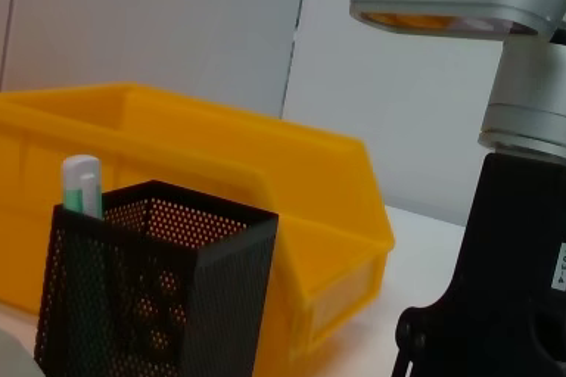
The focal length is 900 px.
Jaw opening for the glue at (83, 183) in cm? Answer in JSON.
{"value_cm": 1.6}

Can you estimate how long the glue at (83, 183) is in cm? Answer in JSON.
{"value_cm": 2.5}

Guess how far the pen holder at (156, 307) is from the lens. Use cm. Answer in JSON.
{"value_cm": 36.3}

